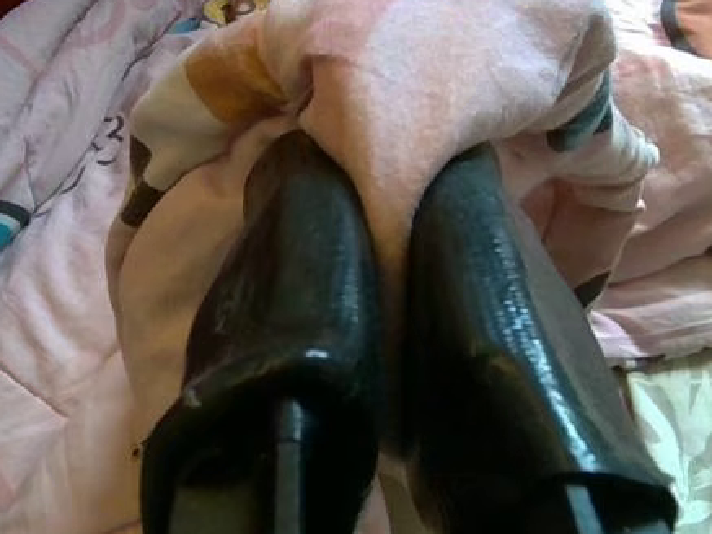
Prompt: What's the range from the camera to pixel (696, 342)? Use inches.
Response: roughly 14.1 inches

Prompt: Camera distance of pixel (31, 521)? Use inches.
Response: roughly 11.8 inches

Prompt: Pixel (88, 132) vs pixel (478, 78): is the first one farther from the camera? (Y/N)
Response: Y

